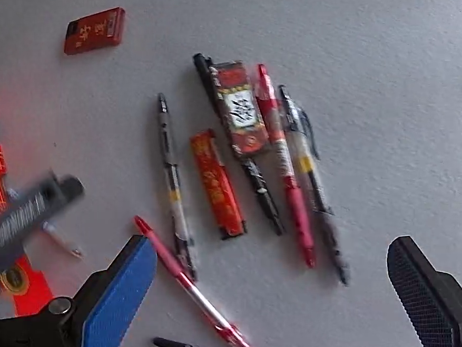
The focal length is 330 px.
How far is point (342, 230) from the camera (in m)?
0.216
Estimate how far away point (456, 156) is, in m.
0.204
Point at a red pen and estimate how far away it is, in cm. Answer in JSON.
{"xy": [199, 296], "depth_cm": 22.8}
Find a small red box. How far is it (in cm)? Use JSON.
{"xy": [94, 31], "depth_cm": 25.6}
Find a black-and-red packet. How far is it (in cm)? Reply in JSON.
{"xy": [242, 112], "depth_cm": 22.0}
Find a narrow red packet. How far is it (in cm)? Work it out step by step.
Position in the image: (218, 183)
Opposite edges: (199, 133), (235, 237)
Size in the image = sqrt((235 - 199)^2 + (237 - 133)^2) = 110 px
Actual size ≈ 7.9 cm
Distance from the camera = focal length * actual size / size in the image = 330 * 7.9 / 110 = 23.7 cm
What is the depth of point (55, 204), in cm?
15.9
